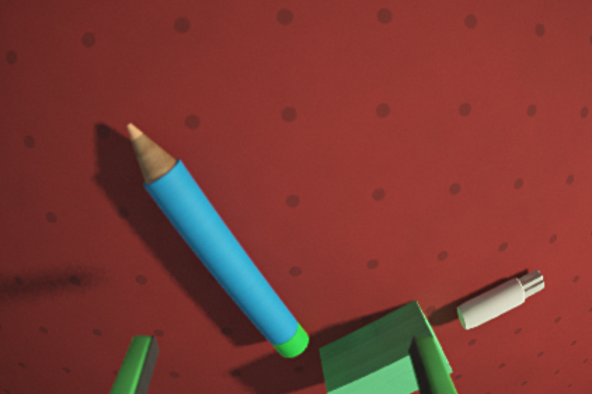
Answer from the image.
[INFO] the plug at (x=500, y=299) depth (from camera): 19.1cm.
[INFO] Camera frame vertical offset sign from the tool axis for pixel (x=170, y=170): Up.
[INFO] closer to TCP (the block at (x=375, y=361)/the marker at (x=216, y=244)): The marker.
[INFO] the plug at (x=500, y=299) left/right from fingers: Right: 12.0cm.
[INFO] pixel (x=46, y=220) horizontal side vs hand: Left.
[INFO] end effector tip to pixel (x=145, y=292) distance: 9.9cm.
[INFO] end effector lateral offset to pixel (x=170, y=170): Left: 4.2cm.
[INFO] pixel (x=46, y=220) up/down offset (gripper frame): Up: 0.6cm.
